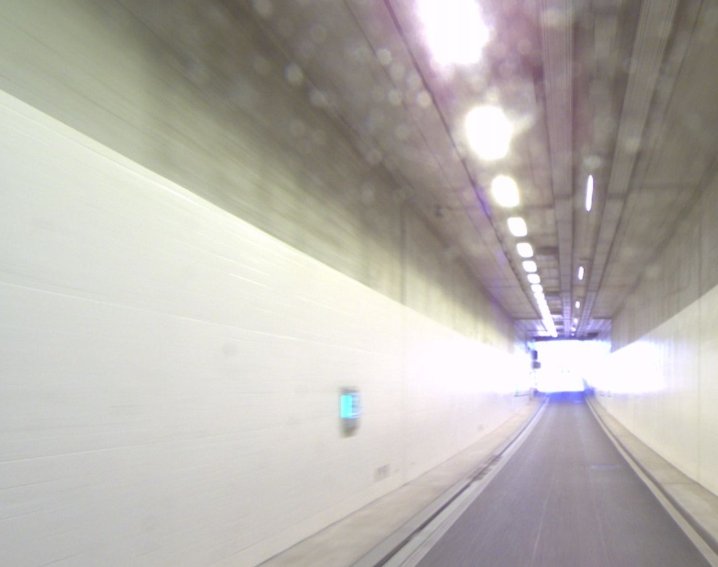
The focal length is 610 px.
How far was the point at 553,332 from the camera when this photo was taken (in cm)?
3894

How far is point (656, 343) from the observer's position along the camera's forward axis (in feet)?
43.6

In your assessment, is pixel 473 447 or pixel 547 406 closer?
pixel 473 447

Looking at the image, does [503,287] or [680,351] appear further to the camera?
[503,287]

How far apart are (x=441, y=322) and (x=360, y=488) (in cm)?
582

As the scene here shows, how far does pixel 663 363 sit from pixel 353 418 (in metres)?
8.07

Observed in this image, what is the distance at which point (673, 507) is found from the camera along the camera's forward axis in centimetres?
723

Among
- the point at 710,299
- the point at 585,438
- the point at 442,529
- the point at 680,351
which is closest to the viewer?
the point at 442,529

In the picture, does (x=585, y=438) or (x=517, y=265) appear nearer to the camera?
(x=517, y=265)

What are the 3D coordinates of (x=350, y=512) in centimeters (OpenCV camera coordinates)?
(-16, 287, 763)

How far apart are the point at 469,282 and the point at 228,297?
39.9ft

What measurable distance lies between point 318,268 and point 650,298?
415 inches

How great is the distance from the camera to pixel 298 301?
22.2ft

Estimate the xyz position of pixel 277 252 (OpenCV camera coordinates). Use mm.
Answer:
(-735, -273, 6448)

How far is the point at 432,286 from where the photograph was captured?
41.3 ft

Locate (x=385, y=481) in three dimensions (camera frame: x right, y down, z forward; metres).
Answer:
(0.34, 2.93, 9.00)

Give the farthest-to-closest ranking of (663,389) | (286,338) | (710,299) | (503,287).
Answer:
(503,287) → (663,389) → (710,299) → (286,338)

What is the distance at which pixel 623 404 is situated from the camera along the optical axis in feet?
70.9

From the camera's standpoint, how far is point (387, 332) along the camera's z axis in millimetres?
9517

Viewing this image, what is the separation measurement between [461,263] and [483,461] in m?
5.13

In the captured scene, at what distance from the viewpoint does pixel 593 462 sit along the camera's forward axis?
1247cm

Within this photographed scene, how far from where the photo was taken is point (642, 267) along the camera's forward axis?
15254 millimetres

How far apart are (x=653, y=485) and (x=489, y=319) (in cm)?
1166
